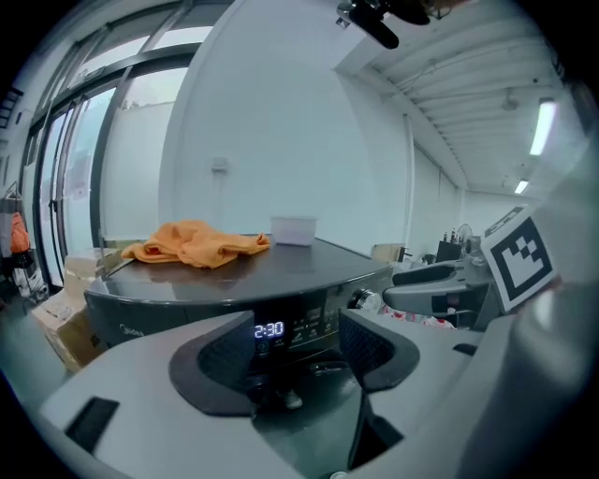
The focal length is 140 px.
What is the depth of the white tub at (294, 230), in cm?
44.5
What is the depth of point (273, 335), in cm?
17.2
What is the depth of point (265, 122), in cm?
74.3
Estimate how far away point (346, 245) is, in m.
1.166
